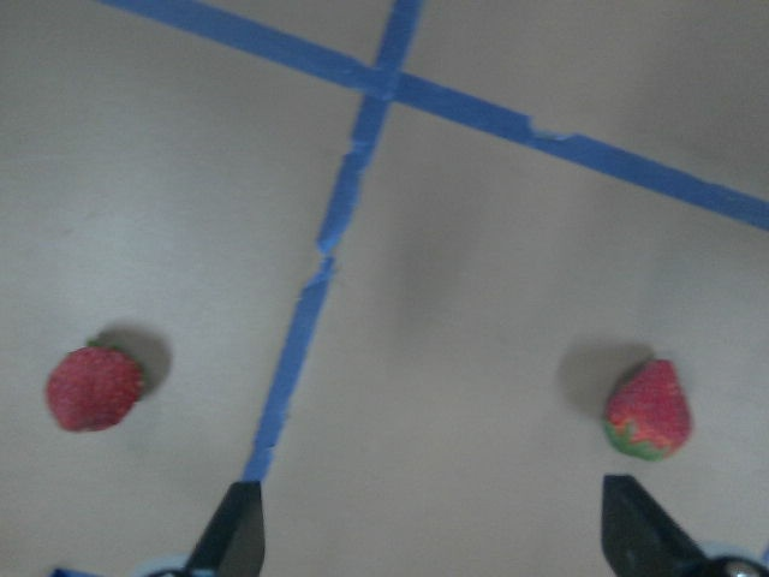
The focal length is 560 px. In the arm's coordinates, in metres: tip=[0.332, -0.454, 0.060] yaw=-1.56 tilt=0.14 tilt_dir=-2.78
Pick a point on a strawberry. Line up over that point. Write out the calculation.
Strawberry: pixel (647, 420)
Where the gripper would land: (409, 395)
Gap right in the picture ≈ 0.086 m
Gap up in the picture ≈ -0.004 m
Picture right, in the arm's axes = (cos(yaw), sin(yaw)) = (cos(-1.56), sin(-1.56)) = (0.011, -1.000)
Picture up, in the arm's axes = (-sin(yaw), cos(yaw)) = (1.000, 0.011)
Move = gap right × picture right + gap up × picture up = 0.086 × (0.011, -1.000) + (-0.004) × (1.000, 0.011) = (-0.003, -0.086) m
Target = tip + move = (0.332, -0.454) + (-0.003, -0.086) = (0.329, -0.540) m
Distance to move = √((-0.003)² + (-0.086)²) = 0.086 m
Already lined up (within 0.02 m)? 0.086 ≥ 0.02, so no
